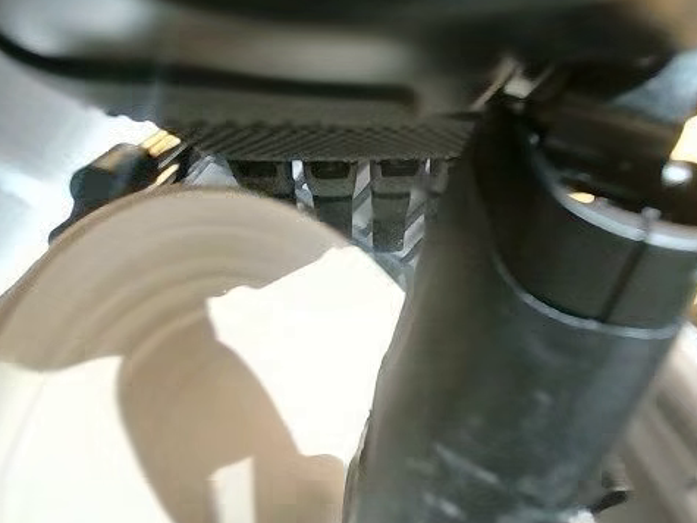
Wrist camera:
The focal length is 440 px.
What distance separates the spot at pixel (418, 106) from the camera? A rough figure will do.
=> 6 cm
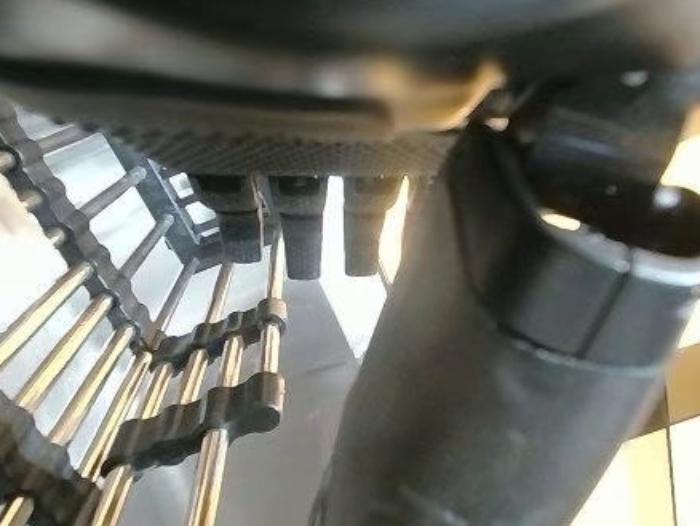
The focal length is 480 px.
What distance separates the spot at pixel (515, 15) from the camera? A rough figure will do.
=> 5 cm
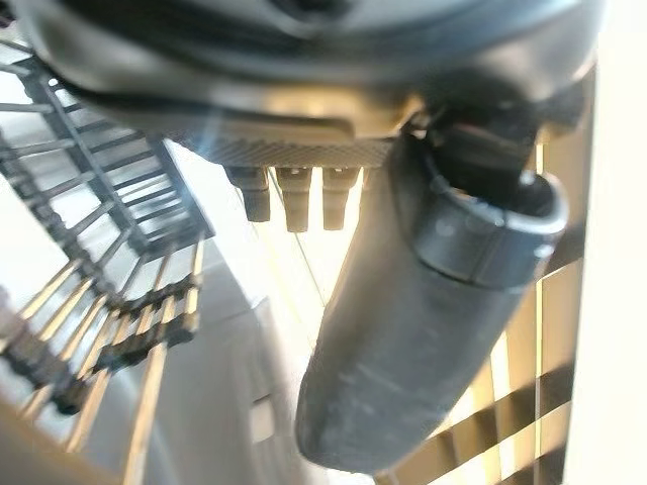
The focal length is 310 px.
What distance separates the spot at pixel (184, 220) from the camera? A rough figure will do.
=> 35 cm
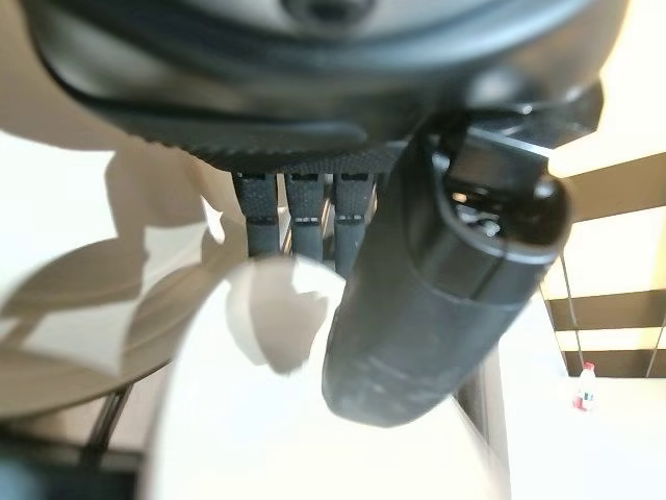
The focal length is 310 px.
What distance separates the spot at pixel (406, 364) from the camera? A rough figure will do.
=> 6 cm
